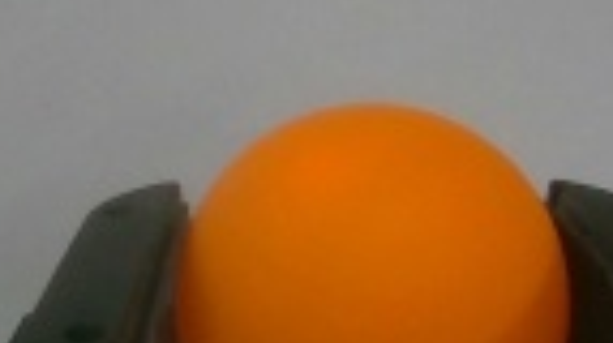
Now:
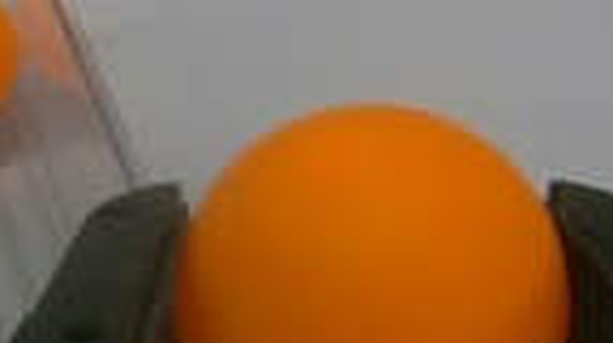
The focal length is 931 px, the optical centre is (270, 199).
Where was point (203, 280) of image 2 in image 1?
on the gripper
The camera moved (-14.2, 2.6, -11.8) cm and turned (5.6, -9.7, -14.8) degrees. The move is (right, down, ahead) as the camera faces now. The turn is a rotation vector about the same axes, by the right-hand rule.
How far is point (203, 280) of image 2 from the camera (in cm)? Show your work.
Match in image 1: it moves with the camera, so can't triangulate
Estimated depth ≈ 8.2 cm
